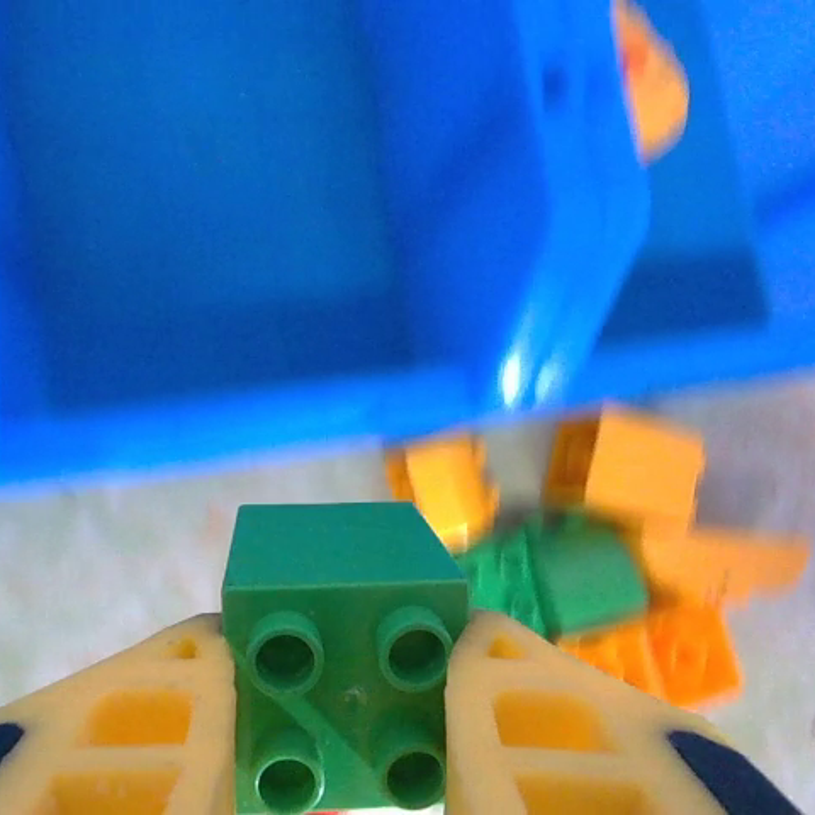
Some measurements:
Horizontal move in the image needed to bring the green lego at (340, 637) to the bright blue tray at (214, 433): left.
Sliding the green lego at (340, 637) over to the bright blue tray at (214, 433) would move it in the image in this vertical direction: up.
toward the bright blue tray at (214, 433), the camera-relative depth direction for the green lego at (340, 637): farther
